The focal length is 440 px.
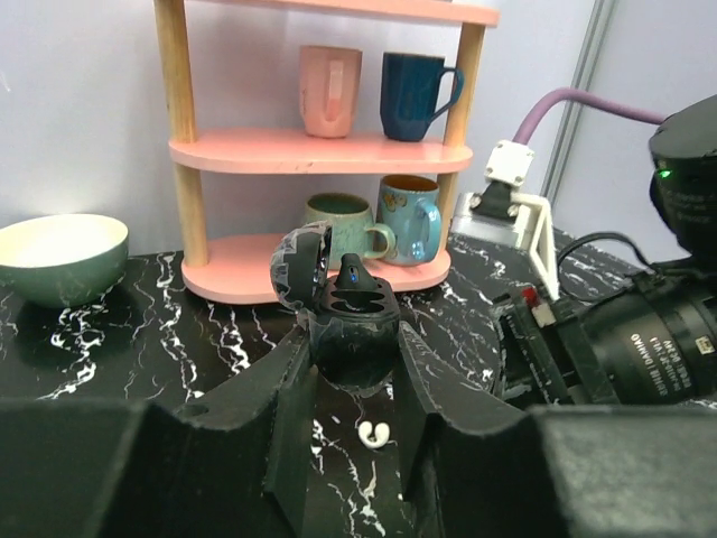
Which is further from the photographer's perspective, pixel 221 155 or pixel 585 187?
pixel 585 187

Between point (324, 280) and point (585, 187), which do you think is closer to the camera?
point (324, 280)

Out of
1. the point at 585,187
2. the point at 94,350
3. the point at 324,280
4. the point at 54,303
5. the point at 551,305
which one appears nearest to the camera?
the point at 324,280

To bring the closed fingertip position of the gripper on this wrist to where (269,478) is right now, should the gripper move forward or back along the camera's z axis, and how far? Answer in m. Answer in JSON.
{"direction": "back", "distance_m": 0.083}

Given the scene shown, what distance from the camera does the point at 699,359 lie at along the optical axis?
0.592 feet

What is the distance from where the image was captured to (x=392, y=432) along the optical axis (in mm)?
407

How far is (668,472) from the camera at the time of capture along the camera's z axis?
0.031m

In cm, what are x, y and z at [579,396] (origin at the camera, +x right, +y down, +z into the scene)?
(9.7, 5.4, 19.2)

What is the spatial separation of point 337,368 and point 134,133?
0.600 meters

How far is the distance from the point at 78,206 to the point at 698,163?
2.248 ft

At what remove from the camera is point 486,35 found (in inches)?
29.86

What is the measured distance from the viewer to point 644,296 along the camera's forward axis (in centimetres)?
20.2

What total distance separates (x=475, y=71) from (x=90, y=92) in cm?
49.7

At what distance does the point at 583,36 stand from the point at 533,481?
40.62 inches

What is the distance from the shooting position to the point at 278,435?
2.85 inches

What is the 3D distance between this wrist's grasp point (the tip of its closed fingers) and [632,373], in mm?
129

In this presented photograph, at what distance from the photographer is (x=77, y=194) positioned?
59.6 centimetres

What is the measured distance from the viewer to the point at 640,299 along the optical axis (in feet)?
0.665

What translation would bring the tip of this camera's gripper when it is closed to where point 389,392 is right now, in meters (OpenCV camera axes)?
(0.032, 0.104, 0.302)

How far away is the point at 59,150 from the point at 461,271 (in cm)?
59.5

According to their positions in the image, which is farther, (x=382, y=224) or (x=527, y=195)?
(x=382, y=224)

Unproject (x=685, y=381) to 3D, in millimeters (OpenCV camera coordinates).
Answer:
(138, 46, 184)

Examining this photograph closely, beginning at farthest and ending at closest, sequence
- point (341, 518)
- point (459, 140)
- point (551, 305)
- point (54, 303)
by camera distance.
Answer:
1. point (459, 140)
2. point (54, 303)
3. point (341, 518)
4. point (551, 305)

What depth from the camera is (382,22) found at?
66.1cm

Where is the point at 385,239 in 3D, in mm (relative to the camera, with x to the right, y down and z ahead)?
(35, -46, 601)

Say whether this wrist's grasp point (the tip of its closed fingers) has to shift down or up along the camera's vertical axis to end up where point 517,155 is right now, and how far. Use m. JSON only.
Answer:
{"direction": "up", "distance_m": 0.074}

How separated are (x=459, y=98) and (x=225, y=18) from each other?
1.071 feet
